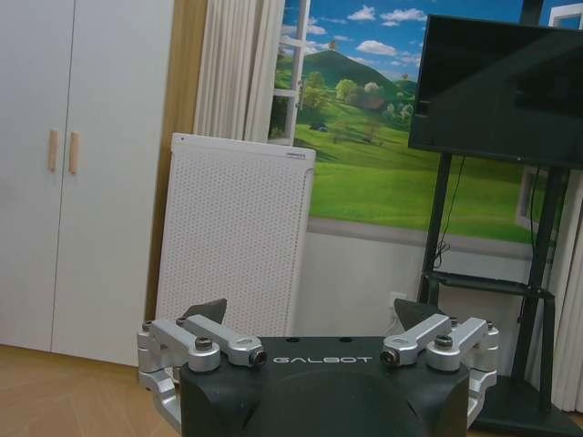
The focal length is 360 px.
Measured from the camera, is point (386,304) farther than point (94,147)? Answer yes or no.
Yes.
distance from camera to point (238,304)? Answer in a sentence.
Point (238,304) lies at roughly 142 cm from the camera.
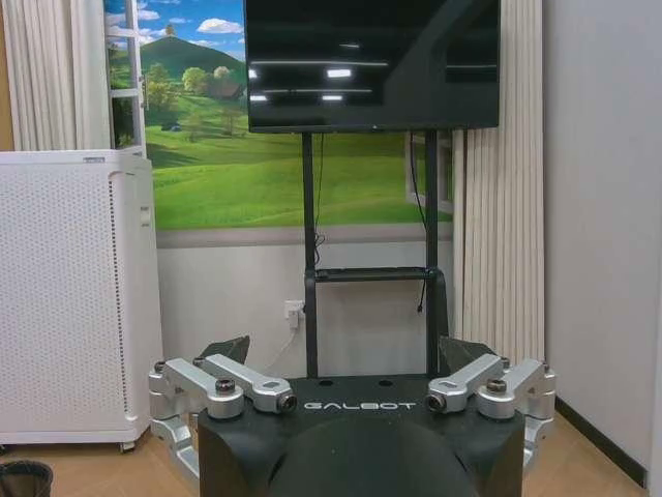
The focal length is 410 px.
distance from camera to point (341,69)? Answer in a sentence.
Point (341,69) lies at roughly 152 cm from the camera.
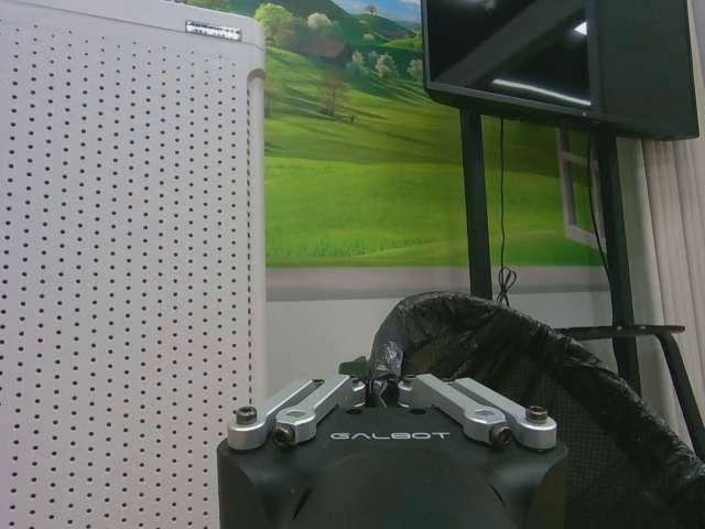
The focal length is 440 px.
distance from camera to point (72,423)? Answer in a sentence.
Point (72,423) lies at roughly 47 cm from the camera.
